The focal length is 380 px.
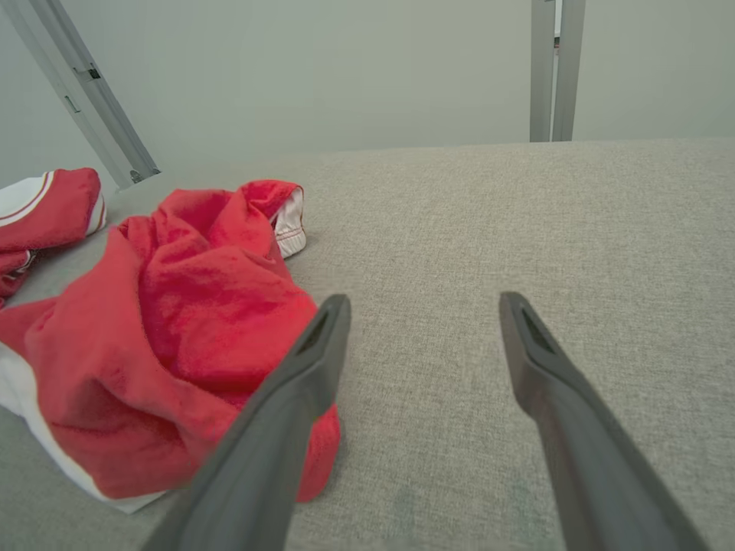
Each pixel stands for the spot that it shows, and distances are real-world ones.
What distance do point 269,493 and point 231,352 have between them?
0.13 meters

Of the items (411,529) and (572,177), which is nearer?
(411,529)

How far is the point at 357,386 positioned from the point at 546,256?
0.473 ft

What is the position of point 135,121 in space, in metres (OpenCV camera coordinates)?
(-0.579, -0.389, 1.005)

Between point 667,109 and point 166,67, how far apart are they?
3.258 ft

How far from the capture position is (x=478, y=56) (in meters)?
0.62

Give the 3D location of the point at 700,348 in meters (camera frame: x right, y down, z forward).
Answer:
(0.161, 0.036, 0.163)

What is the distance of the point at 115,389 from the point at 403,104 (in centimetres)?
70.6

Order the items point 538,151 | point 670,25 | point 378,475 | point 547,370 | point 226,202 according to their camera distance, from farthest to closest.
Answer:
1. point 670,25
2. point 538,151
3. point 226,202
4. point 378,475
5. point 547,370

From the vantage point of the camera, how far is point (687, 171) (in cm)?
27.6

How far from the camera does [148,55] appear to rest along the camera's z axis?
2.827ft

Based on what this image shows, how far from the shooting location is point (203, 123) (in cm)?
92.8

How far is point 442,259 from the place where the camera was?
25.8cm

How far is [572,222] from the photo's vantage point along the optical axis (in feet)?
0.84

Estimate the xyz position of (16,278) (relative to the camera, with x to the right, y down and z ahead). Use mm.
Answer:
(-346, 3, 401)

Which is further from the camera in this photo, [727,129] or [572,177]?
[727,129]

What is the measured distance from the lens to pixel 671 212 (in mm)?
240

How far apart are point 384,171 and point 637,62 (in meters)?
0.47

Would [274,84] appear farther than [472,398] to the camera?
Yes

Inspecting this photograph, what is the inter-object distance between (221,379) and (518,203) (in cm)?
24.2

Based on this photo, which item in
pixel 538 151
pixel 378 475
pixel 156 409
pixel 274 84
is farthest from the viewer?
pixel 274 84

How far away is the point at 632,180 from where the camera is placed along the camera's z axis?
28.4 centimetres

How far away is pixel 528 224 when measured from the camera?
0.868 ft
